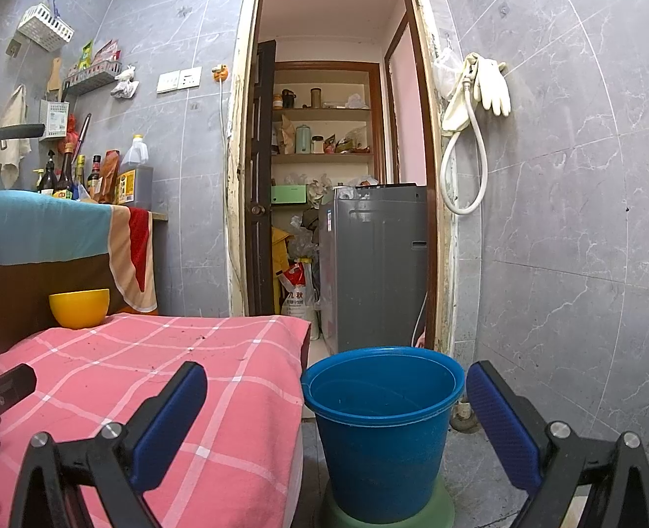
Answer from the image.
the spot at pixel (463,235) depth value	0.95 m
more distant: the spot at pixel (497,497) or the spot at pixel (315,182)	The spot at pixel (315,182)
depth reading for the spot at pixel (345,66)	2.02 m
